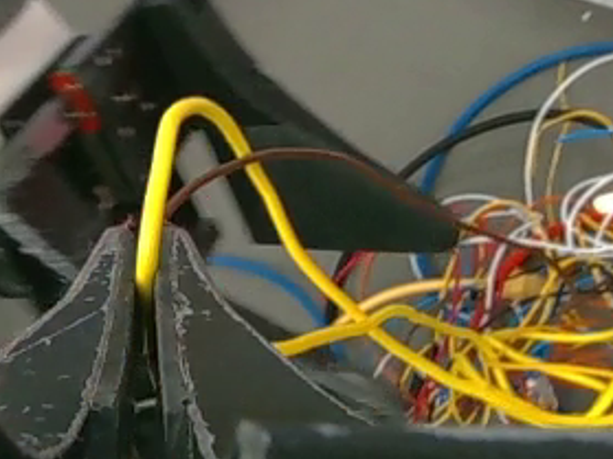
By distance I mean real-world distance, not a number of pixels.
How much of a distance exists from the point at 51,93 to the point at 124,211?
40 millimetres

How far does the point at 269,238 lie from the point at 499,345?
0.224m

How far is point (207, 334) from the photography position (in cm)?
9.7

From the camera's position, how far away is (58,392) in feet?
0.260

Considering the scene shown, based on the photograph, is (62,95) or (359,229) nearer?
(62,95)

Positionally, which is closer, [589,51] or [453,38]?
[589,51]

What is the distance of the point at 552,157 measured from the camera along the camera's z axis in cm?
53.9

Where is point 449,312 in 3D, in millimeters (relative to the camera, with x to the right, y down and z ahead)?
(79, 46, 519)

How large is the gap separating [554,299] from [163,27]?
31.8 cm

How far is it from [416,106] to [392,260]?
10.5cm

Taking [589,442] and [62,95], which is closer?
[589,442]

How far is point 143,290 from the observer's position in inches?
4.55

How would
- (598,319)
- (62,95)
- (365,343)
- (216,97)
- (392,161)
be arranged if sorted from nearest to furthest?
(62,95)
(216,97)
(598,319)
(365,343)
(392,161)

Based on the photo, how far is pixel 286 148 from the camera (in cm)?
27.4

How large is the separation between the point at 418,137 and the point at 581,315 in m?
0.148

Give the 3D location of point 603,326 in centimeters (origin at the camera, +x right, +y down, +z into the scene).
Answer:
(15.5, 5.0, 49.5)

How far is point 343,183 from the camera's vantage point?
0.281 meters

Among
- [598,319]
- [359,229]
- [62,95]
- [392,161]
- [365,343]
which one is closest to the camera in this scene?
[62,95]

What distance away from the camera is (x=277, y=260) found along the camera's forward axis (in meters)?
0.579

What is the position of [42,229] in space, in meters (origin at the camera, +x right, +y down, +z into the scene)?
(-0.065, 0.000, 0.207)

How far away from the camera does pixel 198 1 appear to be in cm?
26.5

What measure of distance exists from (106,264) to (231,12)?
56.6 centimetres

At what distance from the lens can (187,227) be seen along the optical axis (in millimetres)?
294
